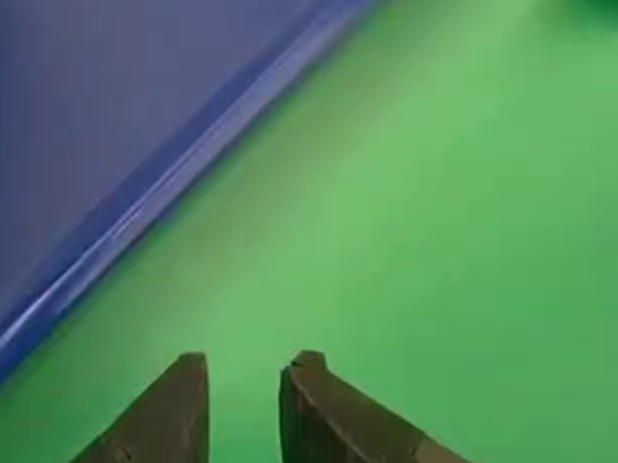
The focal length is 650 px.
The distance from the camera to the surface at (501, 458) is 29.3 cm.
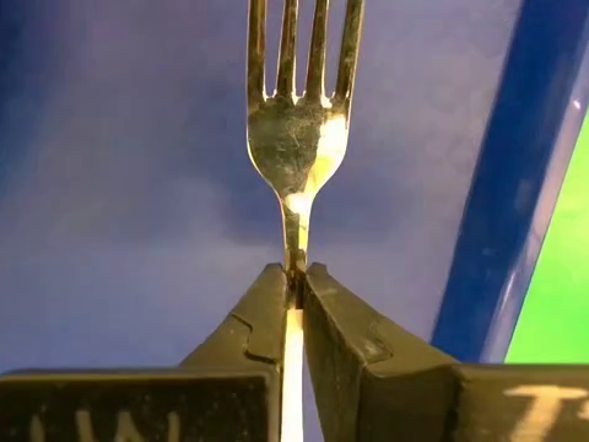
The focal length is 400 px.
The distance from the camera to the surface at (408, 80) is 16.4 cm.
